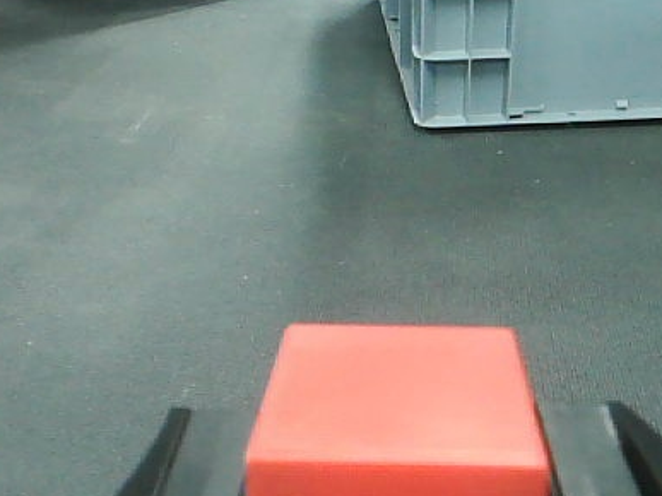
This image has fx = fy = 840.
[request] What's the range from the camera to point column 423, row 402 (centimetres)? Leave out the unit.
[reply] 10.2
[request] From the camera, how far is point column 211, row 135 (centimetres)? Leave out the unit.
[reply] 80.6
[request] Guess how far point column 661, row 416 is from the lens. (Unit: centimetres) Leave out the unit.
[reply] 43.4
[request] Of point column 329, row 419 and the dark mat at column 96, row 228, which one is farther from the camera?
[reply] dark mat at column 96, row 228
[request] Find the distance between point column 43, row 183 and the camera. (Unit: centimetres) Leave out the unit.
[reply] 72.3
